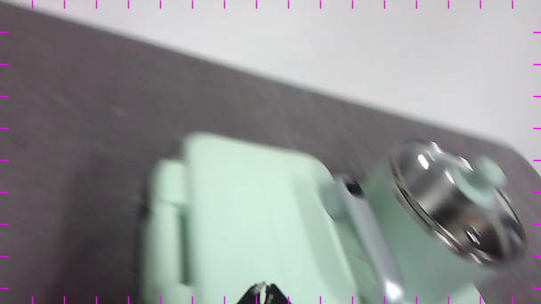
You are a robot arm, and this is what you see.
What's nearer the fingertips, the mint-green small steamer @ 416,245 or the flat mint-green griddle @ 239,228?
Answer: flat mint-green griddle
